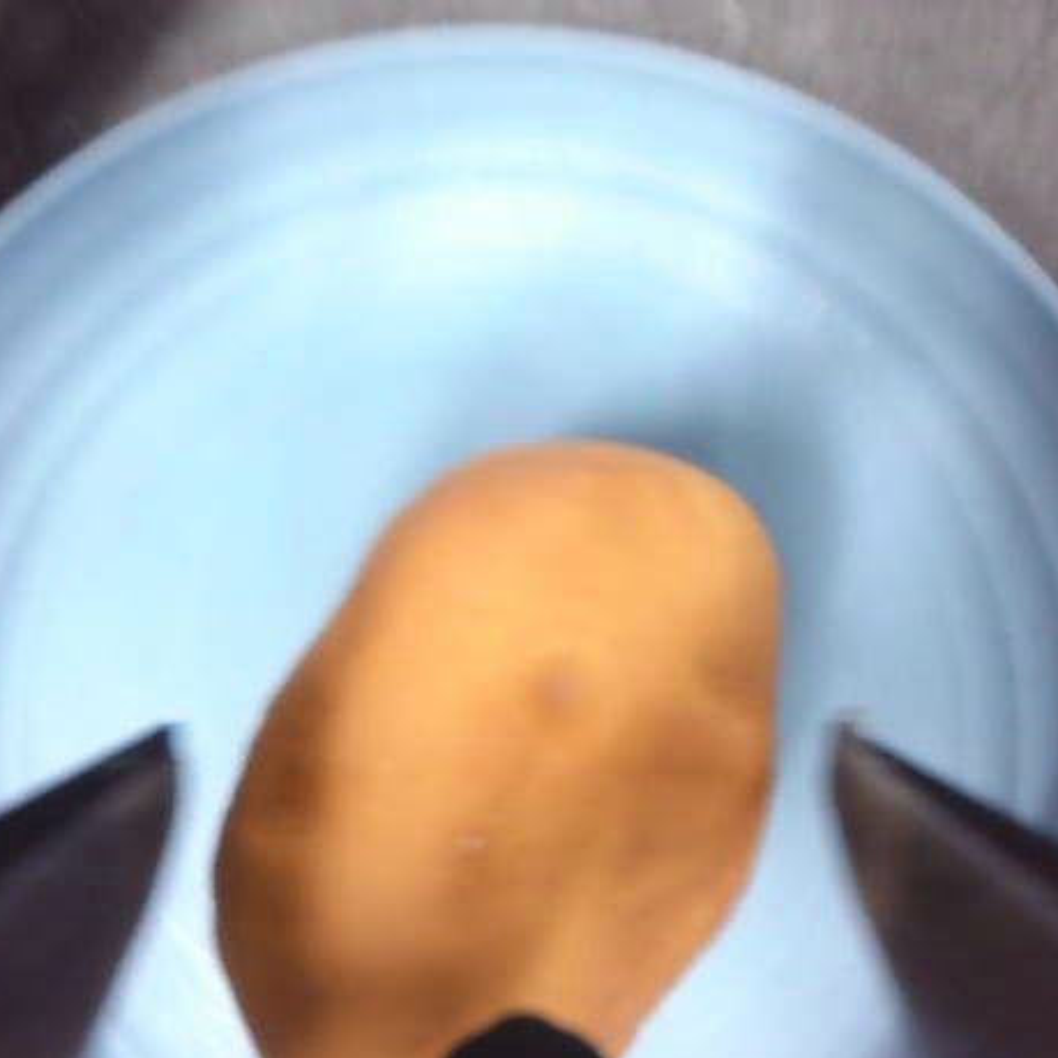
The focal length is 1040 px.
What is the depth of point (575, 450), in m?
0.122
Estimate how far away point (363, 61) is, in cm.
15.3
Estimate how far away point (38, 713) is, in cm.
16.4
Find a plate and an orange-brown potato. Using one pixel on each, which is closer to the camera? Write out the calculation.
Plate: pixel (379, 259), depth ≈ 16.5 cm
Orange-brown potato: pixel (496, 812), depth ≈ 10.5 cm
Comparison: 10.5 < 16.5
Closer: orange-brown potato
